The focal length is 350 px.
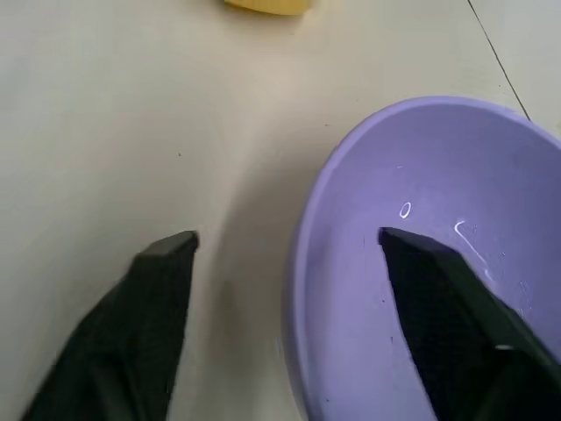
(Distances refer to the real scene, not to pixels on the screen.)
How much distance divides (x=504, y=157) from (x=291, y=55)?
10.6cm

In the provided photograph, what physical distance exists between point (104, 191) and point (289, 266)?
79 millimetres

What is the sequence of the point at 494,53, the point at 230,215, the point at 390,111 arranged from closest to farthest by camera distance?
the point at 390,111, the point at 230,215, the point at 494,53

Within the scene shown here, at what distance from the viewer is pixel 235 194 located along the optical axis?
0.137 meters

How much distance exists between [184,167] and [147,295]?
0.253 feet

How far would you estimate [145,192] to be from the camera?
126mm

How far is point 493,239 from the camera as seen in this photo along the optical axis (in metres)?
0.150

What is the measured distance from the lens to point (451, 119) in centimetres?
11.7

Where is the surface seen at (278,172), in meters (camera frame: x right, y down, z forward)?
(0.001, -0.016, 0.145)

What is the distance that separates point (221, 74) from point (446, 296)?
130 millimetres

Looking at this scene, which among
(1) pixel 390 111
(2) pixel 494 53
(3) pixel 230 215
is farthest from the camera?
(2) pixel 494 53

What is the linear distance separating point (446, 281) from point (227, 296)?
7.3 cm

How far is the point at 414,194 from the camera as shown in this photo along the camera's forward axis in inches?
5.51

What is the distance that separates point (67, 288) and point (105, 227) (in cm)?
2.3

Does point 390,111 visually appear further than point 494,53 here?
No

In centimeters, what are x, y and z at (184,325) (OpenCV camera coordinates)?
(-2.3, 2.9, 8.8)

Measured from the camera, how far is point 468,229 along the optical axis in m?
0.150

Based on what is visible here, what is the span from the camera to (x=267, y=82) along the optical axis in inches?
6.33

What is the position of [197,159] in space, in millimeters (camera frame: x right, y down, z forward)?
(-31, -20, 137)

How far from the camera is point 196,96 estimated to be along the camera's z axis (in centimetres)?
14.7

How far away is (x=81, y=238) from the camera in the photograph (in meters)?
0.115

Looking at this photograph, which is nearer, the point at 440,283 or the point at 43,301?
the point at 440,283
